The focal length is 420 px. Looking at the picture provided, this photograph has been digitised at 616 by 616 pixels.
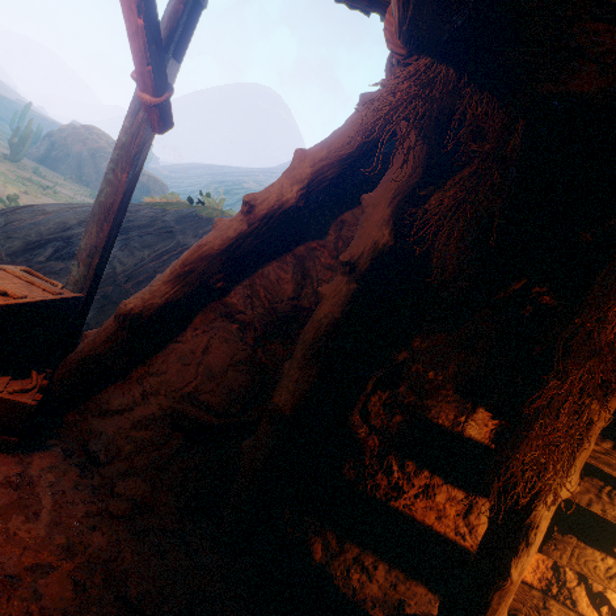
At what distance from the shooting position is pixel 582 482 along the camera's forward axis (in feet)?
10.6

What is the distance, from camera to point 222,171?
79.5 metres

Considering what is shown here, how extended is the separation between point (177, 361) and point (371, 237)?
2.12 meters

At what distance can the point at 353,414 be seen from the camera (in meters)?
3.93

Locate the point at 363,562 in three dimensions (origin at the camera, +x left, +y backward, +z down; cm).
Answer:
(-53, -398, 235)

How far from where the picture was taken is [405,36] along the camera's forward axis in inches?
98.7

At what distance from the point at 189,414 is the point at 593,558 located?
11.4ft

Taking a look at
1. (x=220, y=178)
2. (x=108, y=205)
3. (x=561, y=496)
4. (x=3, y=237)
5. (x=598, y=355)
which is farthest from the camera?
(x=220, y=178)

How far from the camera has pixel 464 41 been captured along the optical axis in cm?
255

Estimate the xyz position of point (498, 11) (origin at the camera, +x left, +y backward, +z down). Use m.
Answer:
(-1.12, -2.31, -1.74)

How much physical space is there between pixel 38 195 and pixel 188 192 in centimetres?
4713

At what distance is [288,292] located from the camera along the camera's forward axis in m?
3.82

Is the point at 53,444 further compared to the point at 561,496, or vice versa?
the point at 53,444

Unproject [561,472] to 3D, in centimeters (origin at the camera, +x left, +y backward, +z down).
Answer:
(-166, -268, 107)

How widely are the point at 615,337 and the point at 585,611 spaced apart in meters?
2.76

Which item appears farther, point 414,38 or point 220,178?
point 220,178

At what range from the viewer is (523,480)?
285 cm

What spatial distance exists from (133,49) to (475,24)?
2.71m

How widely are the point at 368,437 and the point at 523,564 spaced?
4.90ft

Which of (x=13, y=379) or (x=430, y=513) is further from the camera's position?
(x=430, y=513)

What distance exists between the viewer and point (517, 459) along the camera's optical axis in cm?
297

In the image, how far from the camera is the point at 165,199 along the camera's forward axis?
814cm

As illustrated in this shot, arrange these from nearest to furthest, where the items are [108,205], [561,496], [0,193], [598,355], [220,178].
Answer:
[598,355], [561,496], [108,205], [0,193], [220,178]
